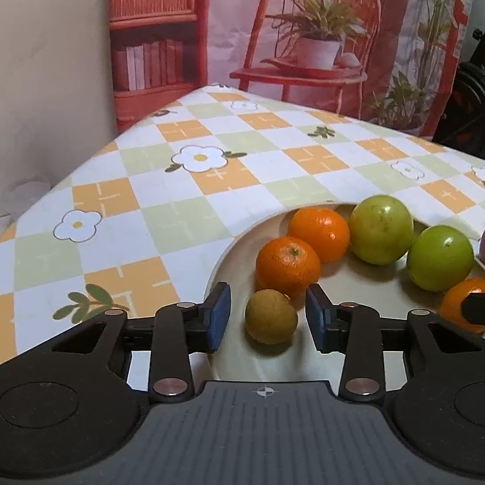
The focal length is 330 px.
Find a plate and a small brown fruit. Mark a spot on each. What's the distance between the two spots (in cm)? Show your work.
Plate: pixel (237, 268), depth ≈ 18.8 cm
Small brown fruit: pixel (271, 316), depth ≈ 15.5 cm
Difference across the image ≈ 2.7 cm
Depth difference = 18.8 − 15.5 = 3.3 cm
Distance = √(difference across the image² + depth difference²) = √(2.7² + 3.3²) = 4.3 cm
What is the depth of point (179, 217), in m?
0.25
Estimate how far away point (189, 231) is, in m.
0.24
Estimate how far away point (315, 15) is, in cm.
72.9
